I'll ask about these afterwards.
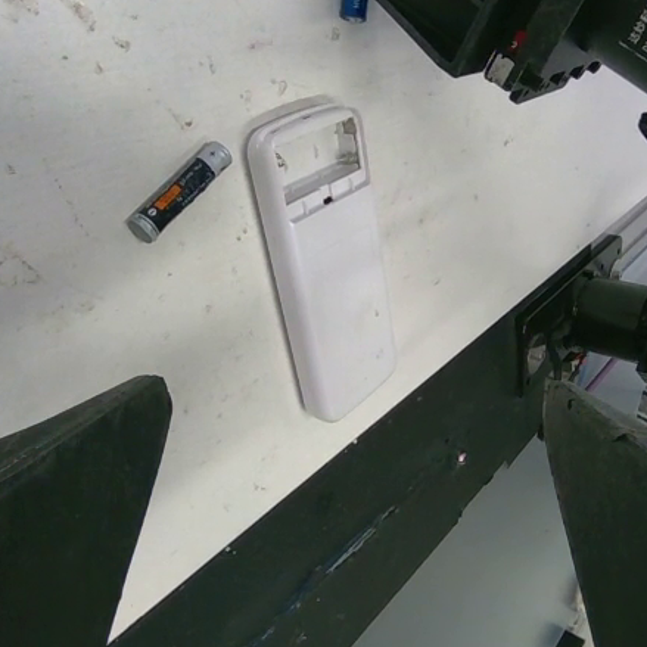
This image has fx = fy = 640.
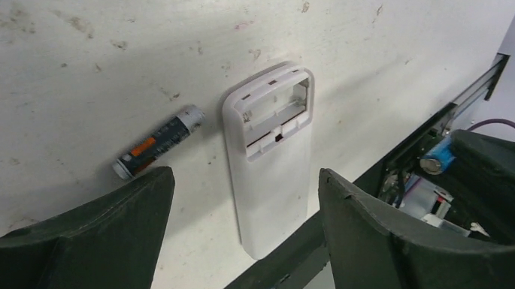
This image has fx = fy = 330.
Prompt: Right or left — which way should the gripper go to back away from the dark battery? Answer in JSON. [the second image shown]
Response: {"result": "right"}

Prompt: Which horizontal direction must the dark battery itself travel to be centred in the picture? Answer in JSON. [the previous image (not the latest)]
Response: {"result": "right"}

